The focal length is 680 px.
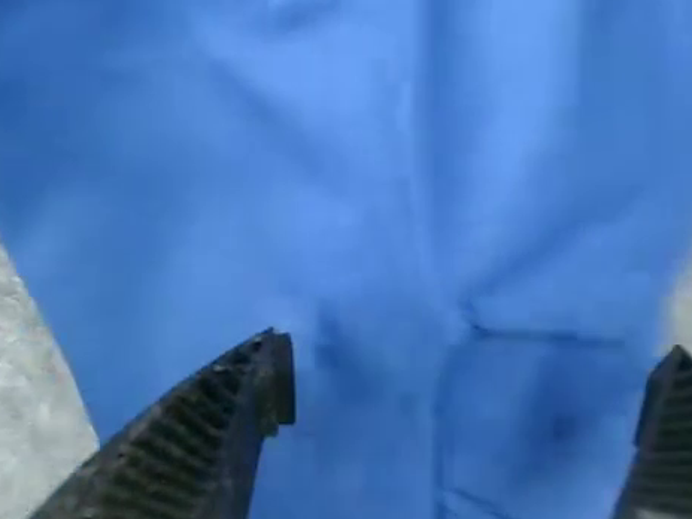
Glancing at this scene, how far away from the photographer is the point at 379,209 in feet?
0.515

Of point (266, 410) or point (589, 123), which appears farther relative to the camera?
point (589, 123)

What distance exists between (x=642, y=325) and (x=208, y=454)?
112mm

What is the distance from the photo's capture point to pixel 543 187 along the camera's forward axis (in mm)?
150

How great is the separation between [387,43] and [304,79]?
20mm

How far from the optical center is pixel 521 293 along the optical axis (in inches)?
6.25

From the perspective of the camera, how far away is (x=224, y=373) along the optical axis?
11.5cm

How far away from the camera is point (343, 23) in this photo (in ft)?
0.476

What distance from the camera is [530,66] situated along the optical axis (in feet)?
0.469

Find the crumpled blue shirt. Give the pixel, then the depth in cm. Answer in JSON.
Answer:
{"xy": [354, 115], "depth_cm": 15.1}

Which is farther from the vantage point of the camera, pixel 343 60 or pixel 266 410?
pixel 343 60

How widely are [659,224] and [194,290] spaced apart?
0.110 m

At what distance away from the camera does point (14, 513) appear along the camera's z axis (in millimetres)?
188

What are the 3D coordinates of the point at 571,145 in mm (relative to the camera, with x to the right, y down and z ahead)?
(49, -25, 148)

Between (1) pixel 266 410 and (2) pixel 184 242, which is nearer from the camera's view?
(1) pixel 266 410

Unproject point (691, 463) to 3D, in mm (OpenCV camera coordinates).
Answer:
(46, 27, 93)

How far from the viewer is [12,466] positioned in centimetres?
18.3
